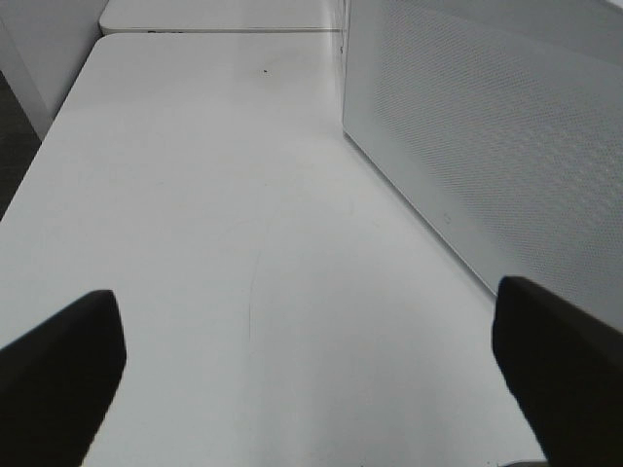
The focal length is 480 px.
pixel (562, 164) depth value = 0.289m
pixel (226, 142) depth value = 0.549m
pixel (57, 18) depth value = 0.592m
